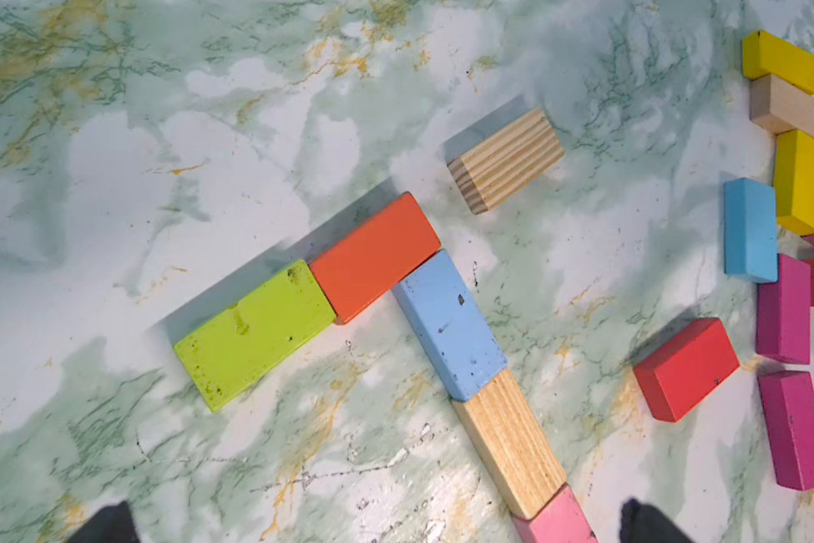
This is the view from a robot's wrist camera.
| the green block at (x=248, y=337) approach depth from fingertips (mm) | 117 |
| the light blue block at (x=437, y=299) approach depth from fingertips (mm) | 153 |
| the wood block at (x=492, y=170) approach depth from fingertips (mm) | 201 |
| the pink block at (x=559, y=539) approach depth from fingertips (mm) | 107 |
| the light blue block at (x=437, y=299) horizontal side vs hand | right |
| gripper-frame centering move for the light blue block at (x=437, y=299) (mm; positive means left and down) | [-33, 60] |
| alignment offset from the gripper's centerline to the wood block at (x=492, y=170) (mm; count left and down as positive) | [-64, 20] |
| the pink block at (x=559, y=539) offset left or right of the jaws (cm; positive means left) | -9.0 |
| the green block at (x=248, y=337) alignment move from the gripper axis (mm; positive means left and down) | [47, 53] |
